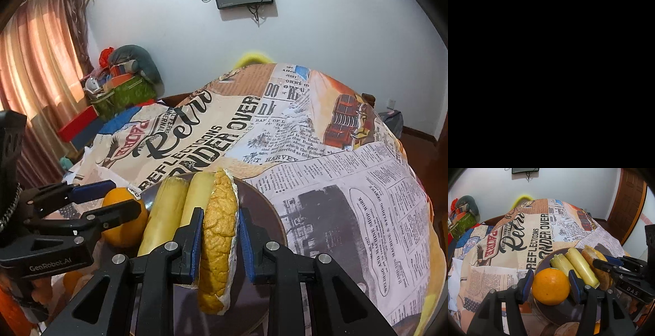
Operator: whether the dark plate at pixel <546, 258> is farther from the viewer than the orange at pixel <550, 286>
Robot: Yes.
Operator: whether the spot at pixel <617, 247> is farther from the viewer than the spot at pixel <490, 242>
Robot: Yes.
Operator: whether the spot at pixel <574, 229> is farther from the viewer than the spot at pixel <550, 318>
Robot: Yes.
